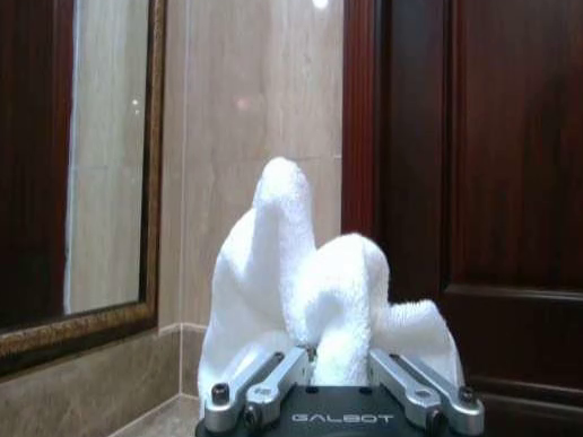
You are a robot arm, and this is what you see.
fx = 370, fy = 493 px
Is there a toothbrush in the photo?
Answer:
No, there isn't.
How far away from the viewer does the towel at pixel [307, 287] sit?
Answer:
18.8 centimeters
Who's farther from the camera here, pixel [67, 0] or pixel [567, 325]?
Answer:
pixel [67, 0]
How far is pixel [51, 134] from me, looking through this camera?
Answer:
100.6 centimeters
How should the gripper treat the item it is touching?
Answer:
Pinch the soft fabric firmly and lift it slowly so it doesn't slip or snag.
Estimate depth: pixel [155, 321].
Answer:
75.5 centimeters
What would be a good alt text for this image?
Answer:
A robot gripper holds a crumpled white towel in front of a tiled wall and dark wood panelling.
